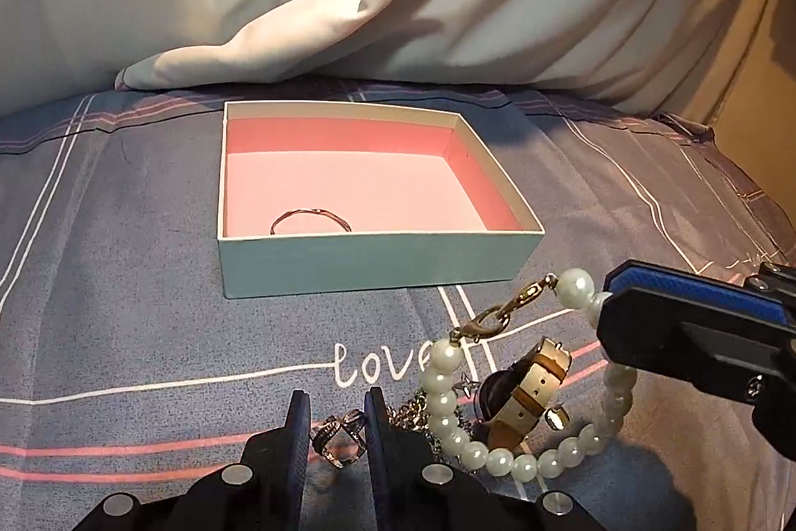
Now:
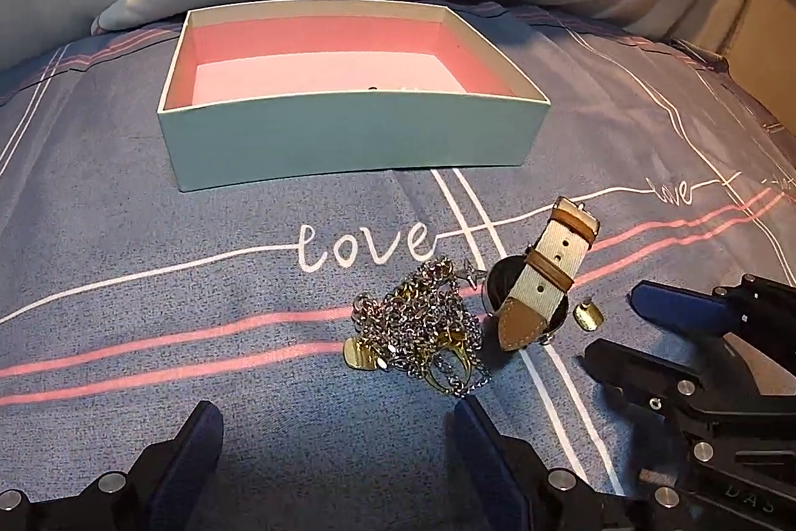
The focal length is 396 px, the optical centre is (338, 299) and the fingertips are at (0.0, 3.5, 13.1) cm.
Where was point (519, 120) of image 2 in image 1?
[517, 247]
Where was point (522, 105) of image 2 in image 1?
[521, 236]
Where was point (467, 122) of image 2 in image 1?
[472, 252]
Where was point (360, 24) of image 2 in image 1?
[382, 128]
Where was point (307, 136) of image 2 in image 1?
[342, 264]
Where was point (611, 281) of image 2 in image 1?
[579, 386]
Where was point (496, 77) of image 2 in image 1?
[498, 195]
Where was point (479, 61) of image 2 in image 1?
[484, 174]
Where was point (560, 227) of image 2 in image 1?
[539, 368]
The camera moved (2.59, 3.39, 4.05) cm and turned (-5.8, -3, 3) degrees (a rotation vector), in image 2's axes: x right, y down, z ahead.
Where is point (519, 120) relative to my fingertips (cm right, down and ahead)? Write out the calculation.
Same point in image 1: (517, 247)
Lens distortion: too large to triangulate
Depth ≈ 17.9 cm
Right of the camera ≈ 9.6 cm
Down from the camera ≈ -9.5 cm
Offset = (right, down, depth) - fingertips = (9.6, -9.5, 17.9) - (0.0, 3.5, 13.1) = (9.6, -13.0, 4.8) cm
Between the fingers? no
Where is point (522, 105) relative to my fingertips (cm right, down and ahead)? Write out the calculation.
Same point in image 1: (521, 236)
Lens distortion: too large to triangulate
Depth ≈ 17.1 cm
Right of the camera ≈ 9.5 cm
Down from the camera ≈ -10.0 cm
Offset = (right, down, depth) - fingertips = (9.5, -10.0, 17.1) - (0.0, 3.5, 13.1) = (9.5, -13.5, 4.0) cm
Between the fingers? no
